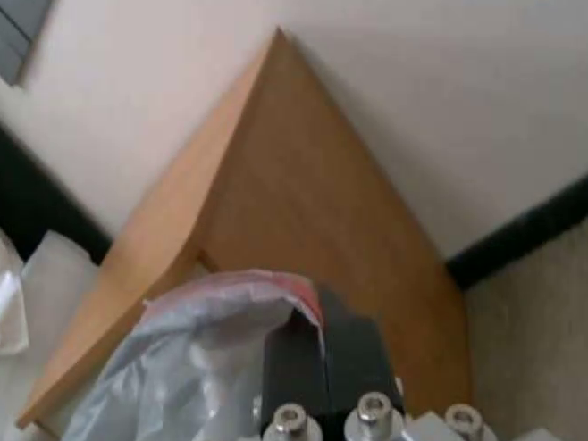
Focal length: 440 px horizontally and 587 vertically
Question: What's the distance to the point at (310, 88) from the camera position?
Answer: 56.3cm.

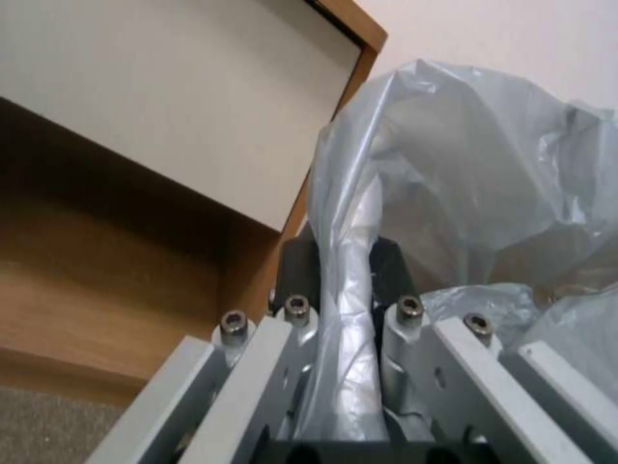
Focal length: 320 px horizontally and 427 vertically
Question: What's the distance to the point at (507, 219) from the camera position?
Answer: 15.0cm.

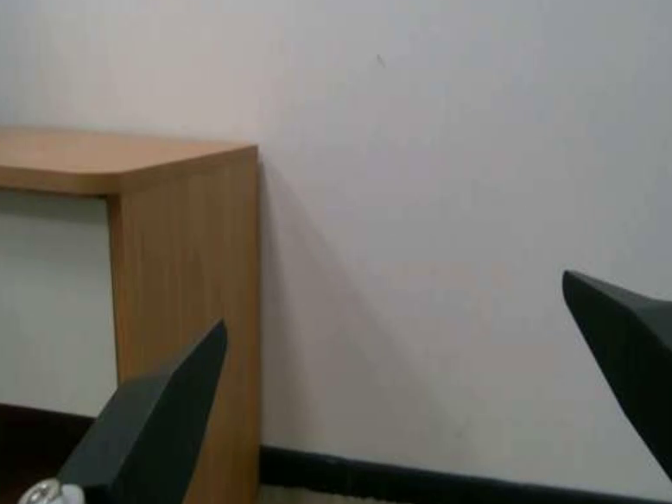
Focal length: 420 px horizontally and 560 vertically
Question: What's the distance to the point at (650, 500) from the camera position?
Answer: 62.6cm.

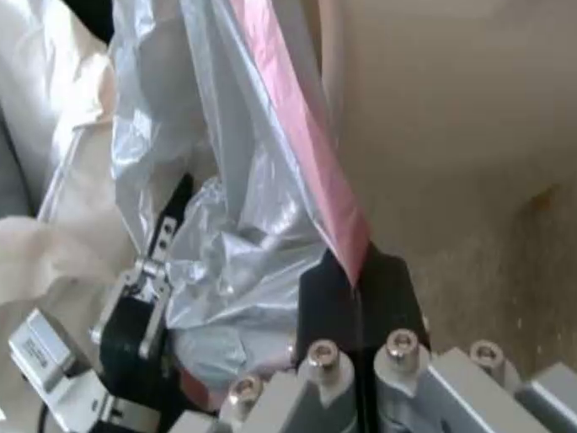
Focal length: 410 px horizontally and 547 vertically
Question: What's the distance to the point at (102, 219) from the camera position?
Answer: 63.9cm.

